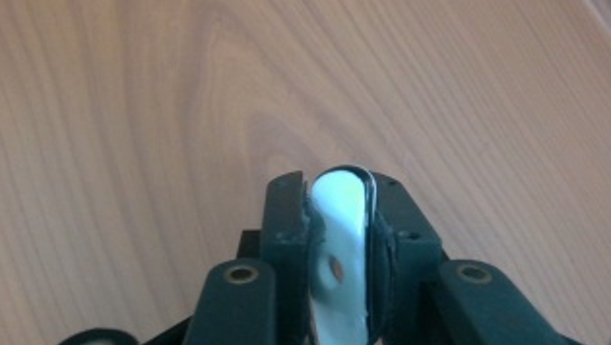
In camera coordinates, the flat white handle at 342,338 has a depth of 83mm.
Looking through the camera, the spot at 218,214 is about 132mm away.
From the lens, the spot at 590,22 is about 141mm away.
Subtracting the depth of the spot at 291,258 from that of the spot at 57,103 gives 71mm.
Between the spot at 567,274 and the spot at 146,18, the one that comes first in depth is the spot at 567,274.
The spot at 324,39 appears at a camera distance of 144mm.
